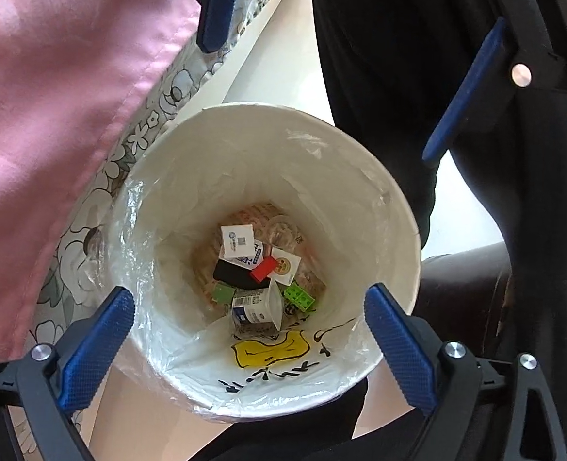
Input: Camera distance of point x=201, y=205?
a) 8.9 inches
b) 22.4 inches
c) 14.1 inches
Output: c)
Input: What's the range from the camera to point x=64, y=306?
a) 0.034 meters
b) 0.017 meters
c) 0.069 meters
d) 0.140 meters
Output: d)
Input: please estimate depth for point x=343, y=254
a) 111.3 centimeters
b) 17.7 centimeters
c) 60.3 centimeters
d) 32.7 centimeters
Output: d)
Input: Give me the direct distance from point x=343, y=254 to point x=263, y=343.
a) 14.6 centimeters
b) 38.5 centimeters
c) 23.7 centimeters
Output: a)
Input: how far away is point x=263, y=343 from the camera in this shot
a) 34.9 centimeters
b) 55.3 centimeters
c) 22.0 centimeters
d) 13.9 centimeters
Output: a)
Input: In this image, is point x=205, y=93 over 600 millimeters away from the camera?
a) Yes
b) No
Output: b)
